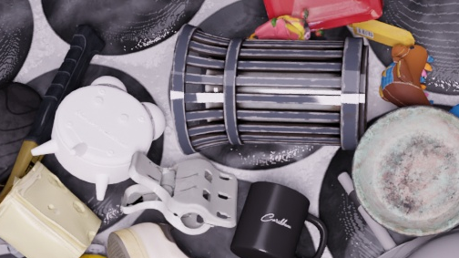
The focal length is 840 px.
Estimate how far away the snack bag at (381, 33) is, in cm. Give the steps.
Edges: (349, 24), (414, 44)
Physical size ≈ 9.2 cm
Size in the image = √((414 - 349)² + (44 - 24)²) = 68 px
Distance from the camera = focal length · physical size / size in the image = 840 · 9.2 / 68 = 113.6 cm
